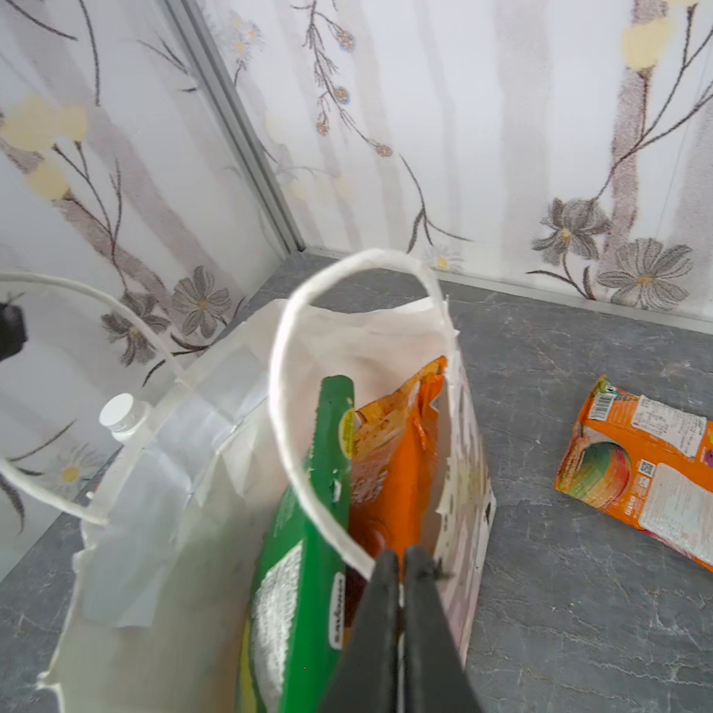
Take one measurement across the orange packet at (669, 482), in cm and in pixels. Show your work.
Real size ≈ 11.9 cm
Edge pixels: (651, 535), (693, 415)
Size in the image = √((693 - 651)² + (535 - 415)²) = 127 px
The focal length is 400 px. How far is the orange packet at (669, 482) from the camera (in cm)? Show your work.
Depth = focal length × real size / size in the image = 400 × 11.9 / 127 = 37.5 cm
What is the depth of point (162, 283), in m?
0.610
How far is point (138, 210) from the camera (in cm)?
55.8
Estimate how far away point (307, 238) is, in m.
0.780
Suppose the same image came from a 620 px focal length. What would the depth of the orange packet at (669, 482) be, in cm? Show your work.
Depth = focal length × real size / size in the image = 620 × 11.9 / 127 = 58.1 cm
